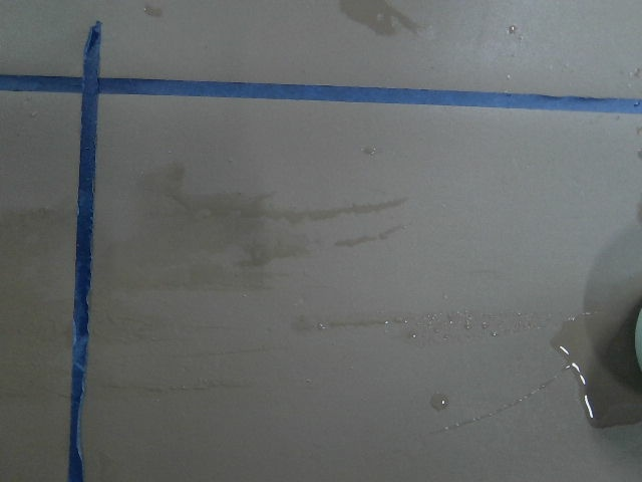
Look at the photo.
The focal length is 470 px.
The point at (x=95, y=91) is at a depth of 11.6 inches.
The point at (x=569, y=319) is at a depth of 12.1 inches.
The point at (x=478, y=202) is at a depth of 12.0 inches.
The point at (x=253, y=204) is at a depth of 11.7 inches.
